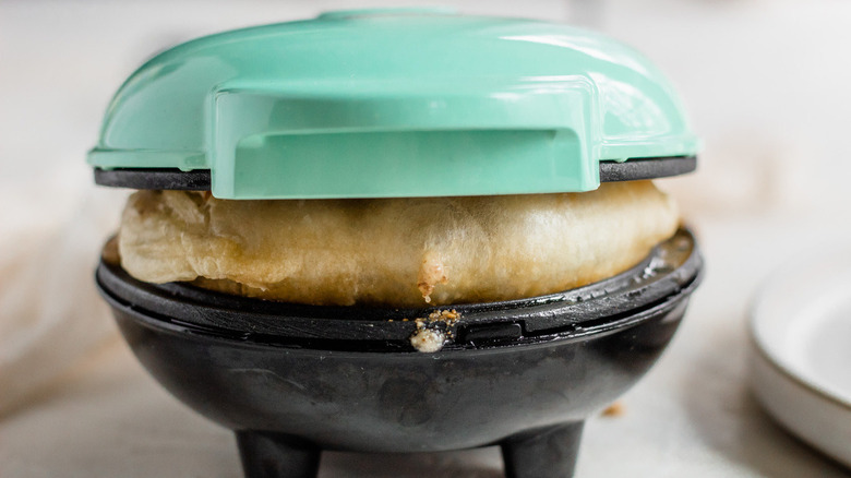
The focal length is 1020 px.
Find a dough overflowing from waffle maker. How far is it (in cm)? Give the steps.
Location: (393, 242)
Edge pixels: (118, 247), (672, 234)
Size in pixels = √((672 - 118)² + (247 - 234)²) = 554 px
Physical size ≈ 12.0 cm
Distance = focal length · physical size / size in pixels = 1020 · 12.0 / 554 = 22.1 cm
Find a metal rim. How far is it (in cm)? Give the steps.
Location: (204, 174)
Edge pixels: (95, 178), (693, 165)
Size in pixels = √((693 - 95)² + (178 - 165)²) = 598 px
Physical size ≈ 13.1 cm
Distance = focal length · physical size / size in pixels = 1020 · 13.1 / 598 = 22.3 cm
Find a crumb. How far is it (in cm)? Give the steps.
Location: (432, 330)
Edge pixels: (414, 347), (455, 310)
Size in pixels = √((455 - 414)² + (347 - 310)²) = 55 px
Physical size ≈ 1.1 cm
Distance = focal length · physical size / size in pixels = 1020 · 1.1 / 55 = 20.4 cm
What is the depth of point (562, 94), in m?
0.202
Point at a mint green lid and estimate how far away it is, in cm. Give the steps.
Location: (394, 106)
Edge pixels: (106, 115), (678, 102)
Size in pixels = √((678 - 106)² + (115 - 102)²) = 572 px
Physical size ≈ 11.6 cm
Distance = focal length · physical size / size in pixels = 1020 · 11.6 / 572 = 20.7 cm
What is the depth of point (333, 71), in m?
0.206
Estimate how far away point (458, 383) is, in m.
0.214
